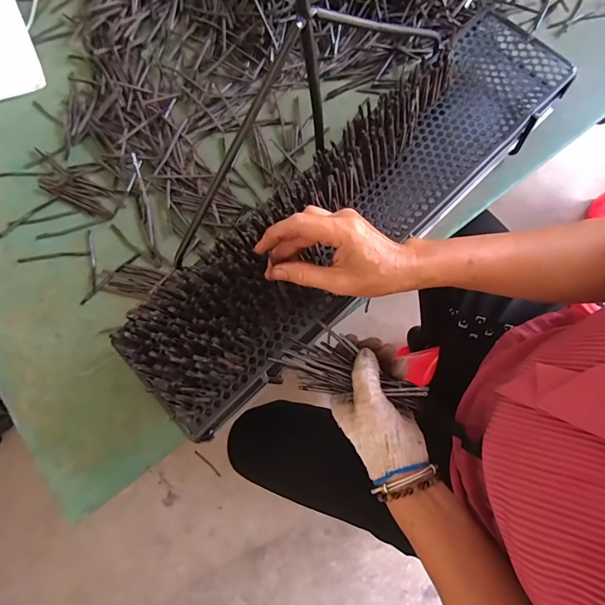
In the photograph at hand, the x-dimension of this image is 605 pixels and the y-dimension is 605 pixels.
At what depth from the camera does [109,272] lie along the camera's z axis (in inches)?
20.41

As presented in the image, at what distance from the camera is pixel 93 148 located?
570 mm

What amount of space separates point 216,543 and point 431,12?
1.212 m

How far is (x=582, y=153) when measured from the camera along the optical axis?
1106mm

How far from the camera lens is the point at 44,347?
50.2cm

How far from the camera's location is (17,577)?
0.965 m

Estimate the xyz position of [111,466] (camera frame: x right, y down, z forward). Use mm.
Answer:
(-221, 193, 454)

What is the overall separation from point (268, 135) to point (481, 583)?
22.40 inches

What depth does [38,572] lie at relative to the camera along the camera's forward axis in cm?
96.8

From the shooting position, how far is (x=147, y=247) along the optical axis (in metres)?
0.525

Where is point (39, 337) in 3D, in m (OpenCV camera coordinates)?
(-0.331, 0.046, 0.507)

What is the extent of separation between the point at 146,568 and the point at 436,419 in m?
0.814

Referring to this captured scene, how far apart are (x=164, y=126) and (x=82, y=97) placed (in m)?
0.142

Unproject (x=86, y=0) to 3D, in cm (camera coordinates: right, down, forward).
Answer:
(-33.9, -48.0, 64.2)

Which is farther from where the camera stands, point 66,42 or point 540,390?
point 66,42

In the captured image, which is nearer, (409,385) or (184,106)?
(409,385)

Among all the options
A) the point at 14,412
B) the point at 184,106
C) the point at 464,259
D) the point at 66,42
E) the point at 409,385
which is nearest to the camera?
the point at 464,259

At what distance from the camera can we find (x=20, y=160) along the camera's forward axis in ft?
1.931

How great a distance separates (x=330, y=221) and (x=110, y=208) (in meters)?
0.391

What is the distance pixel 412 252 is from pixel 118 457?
410mm

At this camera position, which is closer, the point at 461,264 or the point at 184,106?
the point at 461,264

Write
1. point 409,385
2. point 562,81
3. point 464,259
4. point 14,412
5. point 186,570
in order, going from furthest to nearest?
point 186,570, point 14,412, point 562,81, point 409,385, point 464,259

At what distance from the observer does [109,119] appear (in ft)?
1.897
